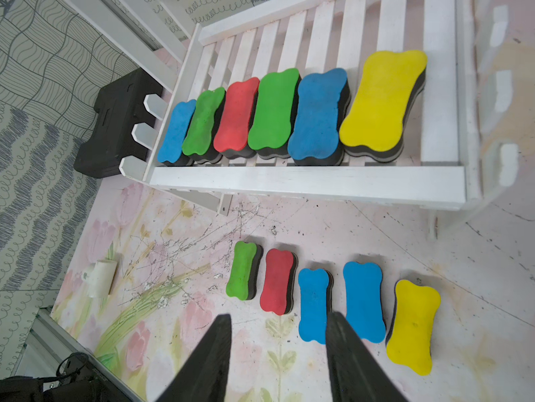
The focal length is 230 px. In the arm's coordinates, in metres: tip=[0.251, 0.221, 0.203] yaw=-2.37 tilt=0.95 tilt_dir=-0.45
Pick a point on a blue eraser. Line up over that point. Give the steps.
Blue eraser: at (362, 275)
Where the gripper would land: (349, 311)
Error right in the picture ≈ 0.021 m
Error up in the picture ≈ 0.034 m
Picture right, in the arm's axes = (cos(yaw), sin(yaw)) = (cos(-2.37), sin(-2.37)) = (-0.717, -0.697)
Picture up, in the arm's axes = (-sin(yaw), cos(yaw)) = (0.697, -0.717)
Move = error right × picture right + error up × picture up = 0.021 × (-0.717, -0.697) + 0.034 × (0.697, -0.717) = (0.009, -0.039) m
Goal = tip + move = (0.251, 0.221) + (0.009, -0.039) = (0.260, 0.182) m
Distance to move = √(0.009² + (-0.039)²) = 0.040 m
Lined up to begin with (within 0.02 m)? 0.040 ≥ 0.02, so no
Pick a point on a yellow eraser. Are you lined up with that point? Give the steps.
Yellow eraser: at (416, 299)
Where the gripper would land: (349, 311)
Error right in the picture ≈ 0.067 m
Error up in the picture ≈ 0.012 m
Picture right, in the arm's axes = (cos(yaw), sin(yaw)) = (cos(-2.37), sin(-2.37)) = (-0.717, -0.697)
Picture up, in the arm's axes = (-sin(yaw), cos(yaw)) = (0.697, -0.717)
Move = error right × picture right + error up × picture up = 0.067 × (-0.717, -0.697) + 0.012 × (0.697, -0.717) = (-0.040, -0.055) m
Goal = tip + move = (0.251, 0.221) + (-0.040, -0.055) = (0.211, 0.166) m
Distance to move = √((-0.040)² + (-0.055)²) = 0.068 m
Lined up (within 0.02 m)? 0.068 ≥ 0.02, so no
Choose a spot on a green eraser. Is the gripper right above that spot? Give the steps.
Green eraser: at (242, 282)
Where the gripper would land: (349, 311)
Error right in the picture ≈ -0.131 m
Error up in the picture ≈ 0.030 m
Picture right, in the arm's axes = (cos(yaw), sin(yaw)) = (cos(-2.37), sin(-2.37)) = (-0.717, -0.697)
Picture up, in the arm's axes = (-sin(yaw), cos(yaw)) = (0.697, -0.717)
Move = error right × picture right + error up × picture up = -0.131 × (-0.717, -0.697) + 0.030 × (0.697, -0.717) = (0.115, 0.070) m
Goal = tip + move = (0.251, 0.221) + (0.115, 0.070) = (0.366, 0.291) m
Distance to move = √(0.115² + 0.070²) = 0.135 m
Lined up (within 0.02 m)? 0.135 ≥ 0.02, so no
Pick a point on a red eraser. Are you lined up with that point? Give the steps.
Red eraser: at (276, 300)
Where the gripper would land: (349, 311)
Error right in the picture ≈ -0.083 m
Error up in the picture ≈ 0.009 m
Picture right, in the arm's axes = (cos(yaw), sin(yaw)) = (cos(-2.37), sin(-2.37)) = (-0.717, -0.697)
Picture up, in the arm's axes = (-sin(yaw), cos(yaw)) = (0.697, -0.717)
Move = error right × picture right + error up × picture up = -0.083 × (-0.717, -0.697) + 0.009 × (0.697, -0.717) = (0.066, 0.051) m
Goal = tip + move = (0.251, 0.221) + (0.066, 0.051) = (0.317, 0.272) m
Distance to move = √(0.066² + 0.051²) = 0.083 m
Lined up (within 0.02 m)? 0.083 ≥ 0.02, so no
